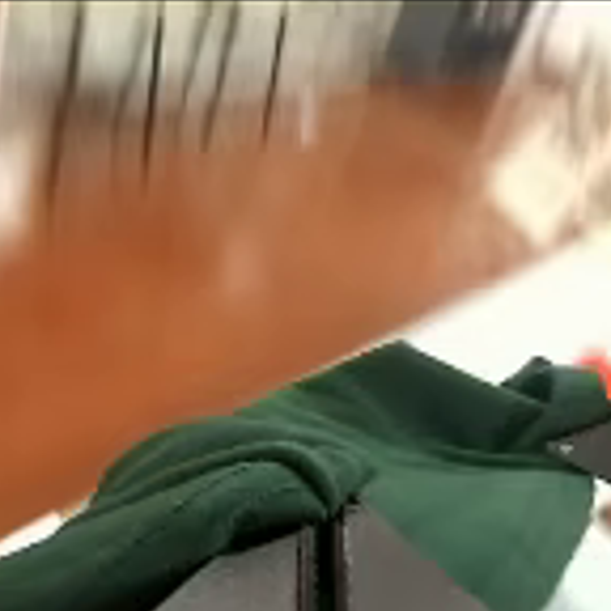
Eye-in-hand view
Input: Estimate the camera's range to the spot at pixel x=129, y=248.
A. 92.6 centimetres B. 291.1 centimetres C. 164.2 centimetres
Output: B
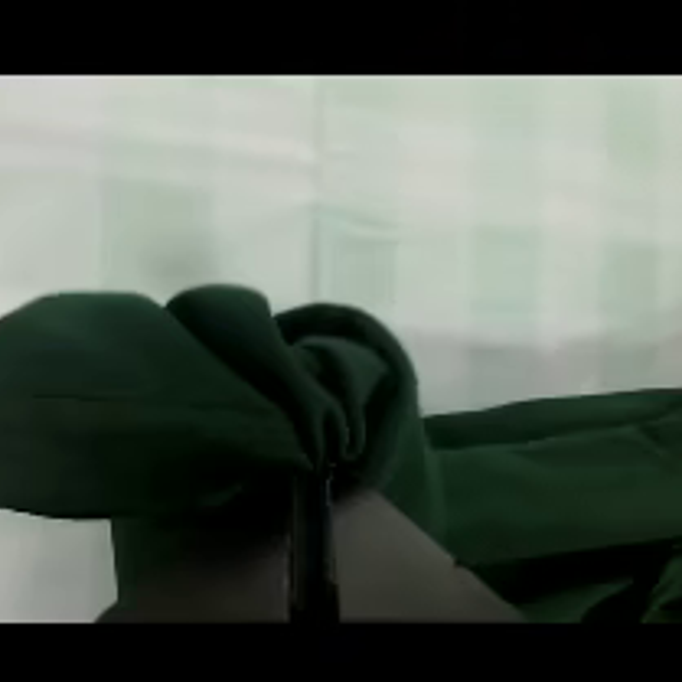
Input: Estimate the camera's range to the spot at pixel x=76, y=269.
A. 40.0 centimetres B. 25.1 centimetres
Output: B
